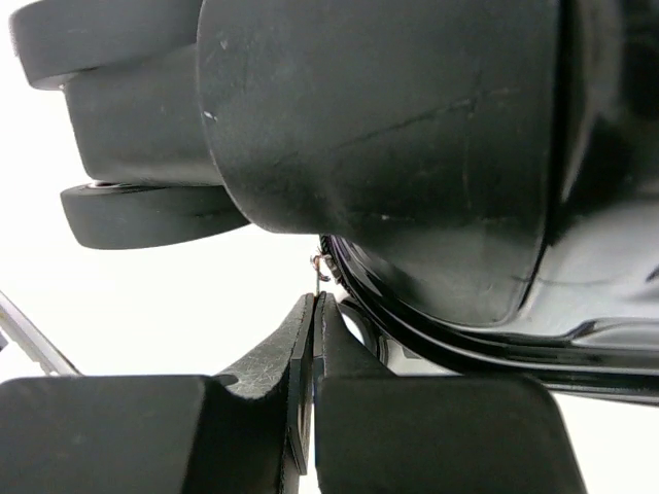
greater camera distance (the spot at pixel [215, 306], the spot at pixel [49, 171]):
The spot at pixel [49, 171]
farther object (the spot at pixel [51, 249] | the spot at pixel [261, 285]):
The spot at pixel [51, 249]
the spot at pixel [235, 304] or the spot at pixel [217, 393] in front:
The spot at pixel [217, 393]
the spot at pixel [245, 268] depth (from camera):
303 mm
